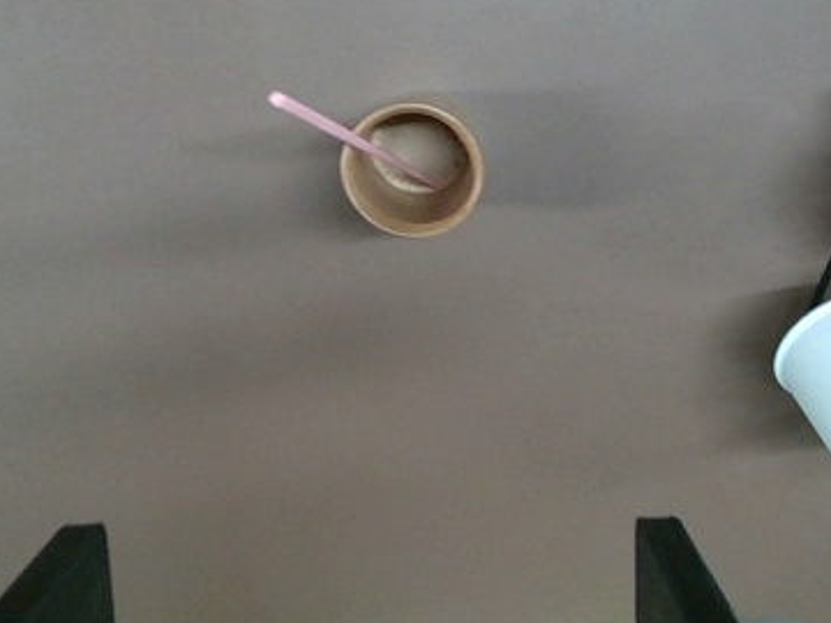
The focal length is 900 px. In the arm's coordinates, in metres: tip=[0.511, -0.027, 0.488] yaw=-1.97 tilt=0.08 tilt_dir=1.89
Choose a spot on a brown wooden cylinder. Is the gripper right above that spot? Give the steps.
Brown wooden cylinder: at (412, 171)
Where the gripper would land: (450, 192)
Offset right in the image: about -0.027 m
Offset up in the image: about 0.009 m
Image right, in the arm's axes = (cos(yaw), sin(yaw)) = (cos(-1.97), sin(-1.97)) = (-0.389, -0.921)
Image up, in the arm's axes = (-sin(yaw), cos(yaw)) = (0.921, -0.389)
Move = offset right * image right + offset up * image up = -0.027 * (-0.389, -0.921) + 0.009 * (0.921, -0.389) = (0.019, 0.021) m
Goal = tip + move = (0.511, -0.027) + (0.019, 0.021) = (0.530, -0.006) m
Distance to move = sqrt(0.019^2 + 0.021^2) = 0.028 m
Lined up (within 0.02 m)? 0.028 >= 0.02, so no
